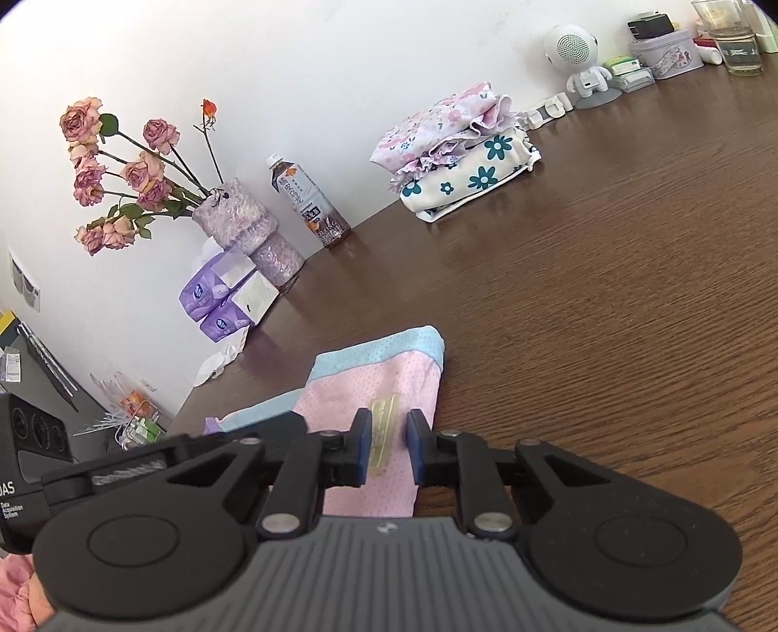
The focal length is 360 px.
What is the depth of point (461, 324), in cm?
24.3
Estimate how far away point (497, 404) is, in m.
0.17
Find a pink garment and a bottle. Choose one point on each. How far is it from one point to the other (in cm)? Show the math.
Pink garment: pixel (328, 402), depth ≈ 19.1 cm
Bottle: pixel (317, 211), depth ≈ 63.5 cm
Offset in the image plane ≈ 27.3 cm
Depth offset = 63.5 - 19.1 = 44.4 cm
Distance = sqrt(offset in the image plane^2 + depth offset^2) = sqrt(27.3^2 + 44.4^2) = 52.1 cm
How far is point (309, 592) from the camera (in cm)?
4.0
